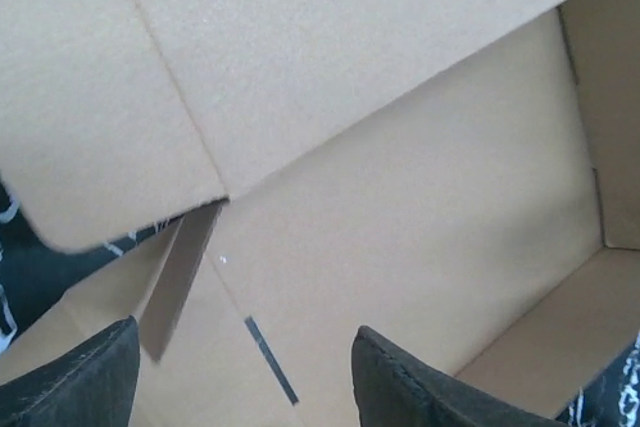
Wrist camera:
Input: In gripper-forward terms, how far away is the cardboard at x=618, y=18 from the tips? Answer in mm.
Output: About 203 millimetres.
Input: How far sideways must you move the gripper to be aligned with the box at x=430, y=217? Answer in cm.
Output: Right: 10.3 centimetres.
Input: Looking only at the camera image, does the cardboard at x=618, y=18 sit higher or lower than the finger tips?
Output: Higher.
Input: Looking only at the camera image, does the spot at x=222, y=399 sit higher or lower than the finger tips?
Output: Lower.
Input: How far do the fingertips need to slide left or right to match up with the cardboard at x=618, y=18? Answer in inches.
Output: Right: 8.0 inches.
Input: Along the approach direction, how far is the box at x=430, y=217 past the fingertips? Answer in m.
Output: About 0.123 metres.
